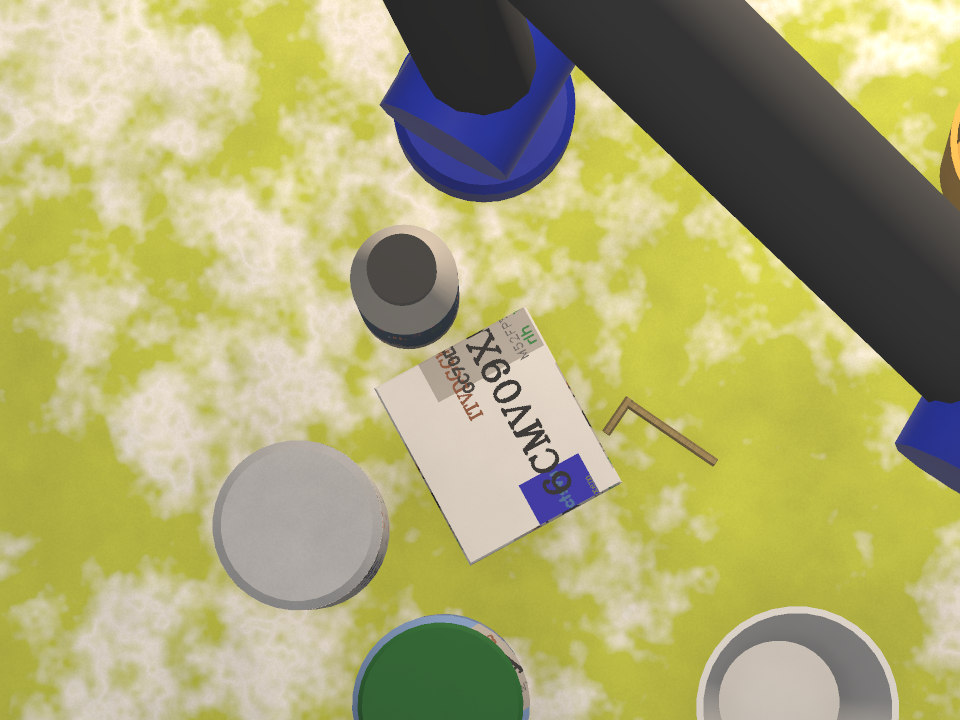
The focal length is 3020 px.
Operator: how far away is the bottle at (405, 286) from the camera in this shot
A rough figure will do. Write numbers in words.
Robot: Four feet
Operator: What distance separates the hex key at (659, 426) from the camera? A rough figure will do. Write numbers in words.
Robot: Five feet
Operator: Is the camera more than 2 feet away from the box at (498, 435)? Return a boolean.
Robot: True
